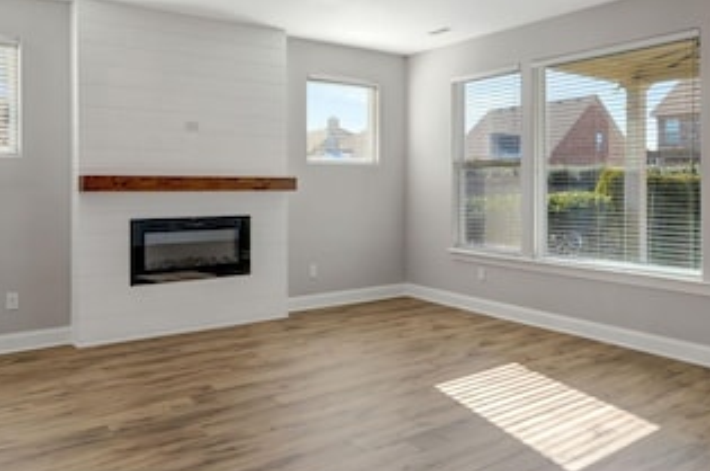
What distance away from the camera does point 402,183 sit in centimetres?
701

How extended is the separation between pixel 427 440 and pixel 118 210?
10.5 ft

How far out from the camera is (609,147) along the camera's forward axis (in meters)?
4.97

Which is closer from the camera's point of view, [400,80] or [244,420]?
[244,420]

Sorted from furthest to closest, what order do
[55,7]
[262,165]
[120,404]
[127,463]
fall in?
[262,165]
[55,7]
[120,404]
[127,463]

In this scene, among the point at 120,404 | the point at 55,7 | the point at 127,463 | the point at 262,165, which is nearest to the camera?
the point at 127,463

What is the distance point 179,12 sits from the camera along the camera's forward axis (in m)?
5.28

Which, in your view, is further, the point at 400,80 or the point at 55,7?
the point at 400,80

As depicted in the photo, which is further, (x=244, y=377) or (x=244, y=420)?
(x=244, y=377)

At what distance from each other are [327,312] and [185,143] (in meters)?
2.10

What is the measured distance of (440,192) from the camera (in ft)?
21.6

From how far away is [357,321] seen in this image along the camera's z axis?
5.87m

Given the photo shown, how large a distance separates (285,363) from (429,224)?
8.92 feet

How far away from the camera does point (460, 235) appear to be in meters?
6.49

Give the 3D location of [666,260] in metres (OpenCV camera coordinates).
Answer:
(2.30, 0.17, 4.65)

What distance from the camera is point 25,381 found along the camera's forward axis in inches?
168

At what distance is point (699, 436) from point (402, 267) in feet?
13.5

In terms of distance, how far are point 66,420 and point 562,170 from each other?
4.09 m

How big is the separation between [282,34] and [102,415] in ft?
12.2

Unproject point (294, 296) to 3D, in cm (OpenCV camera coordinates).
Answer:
(-59, 58, 638)

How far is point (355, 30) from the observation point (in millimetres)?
5820

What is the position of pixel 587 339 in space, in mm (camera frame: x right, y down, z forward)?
(1854, 810, 5094)

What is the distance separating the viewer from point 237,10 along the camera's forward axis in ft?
17.0
